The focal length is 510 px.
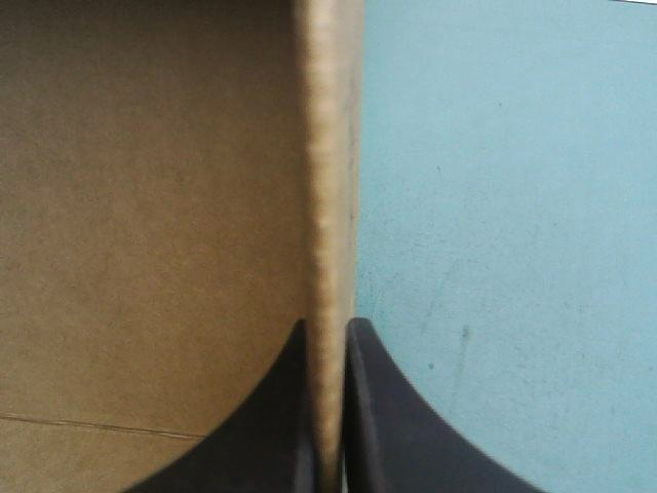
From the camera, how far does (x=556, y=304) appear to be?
0.403 m

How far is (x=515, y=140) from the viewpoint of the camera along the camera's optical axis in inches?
18.24

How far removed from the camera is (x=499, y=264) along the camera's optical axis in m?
0.420

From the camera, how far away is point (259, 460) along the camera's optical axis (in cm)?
6.6

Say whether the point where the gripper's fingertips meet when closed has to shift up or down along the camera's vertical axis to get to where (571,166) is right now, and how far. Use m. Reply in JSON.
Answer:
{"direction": "up", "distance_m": 0.081}

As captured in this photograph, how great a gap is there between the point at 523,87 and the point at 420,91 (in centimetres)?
9.6

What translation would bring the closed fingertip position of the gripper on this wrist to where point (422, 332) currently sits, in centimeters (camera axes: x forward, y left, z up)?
(28.2, -7.4, -5.5)

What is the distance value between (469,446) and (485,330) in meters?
0.350

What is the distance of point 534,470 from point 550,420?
37 millimetres

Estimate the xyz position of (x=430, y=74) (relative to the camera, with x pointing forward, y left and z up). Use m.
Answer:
(0.499, -0.101, 0.145)

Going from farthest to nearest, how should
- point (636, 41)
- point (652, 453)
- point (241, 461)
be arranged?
point (636, 41) > point (652, 453) > point (241, 461)

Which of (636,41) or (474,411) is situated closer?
(474,411)

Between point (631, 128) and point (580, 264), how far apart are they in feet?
0.466

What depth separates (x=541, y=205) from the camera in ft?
1.432

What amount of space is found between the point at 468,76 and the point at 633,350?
0.278 metres

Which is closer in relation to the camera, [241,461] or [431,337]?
[241,461]

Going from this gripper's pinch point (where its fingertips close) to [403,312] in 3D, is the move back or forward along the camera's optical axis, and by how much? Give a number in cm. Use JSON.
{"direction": "forward", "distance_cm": 28.9}

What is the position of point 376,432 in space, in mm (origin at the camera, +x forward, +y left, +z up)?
(75, -7, -31)

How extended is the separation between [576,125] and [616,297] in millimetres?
159

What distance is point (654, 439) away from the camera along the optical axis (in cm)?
35.9

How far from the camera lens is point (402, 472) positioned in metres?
0.063

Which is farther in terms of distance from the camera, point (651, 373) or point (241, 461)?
point (651, 373)

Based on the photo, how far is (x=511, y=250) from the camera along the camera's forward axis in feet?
1.390

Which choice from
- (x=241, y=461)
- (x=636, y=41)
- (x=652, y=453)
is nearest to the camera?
(x=241, y=461)

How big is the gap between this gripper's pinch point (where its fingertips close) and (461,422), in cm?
29.5

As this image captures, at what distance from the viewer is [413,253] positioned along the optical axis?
0.430 m

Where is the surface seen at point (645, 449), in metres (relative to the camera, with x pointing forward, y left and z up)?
(0.358, -0.223, -0.159)
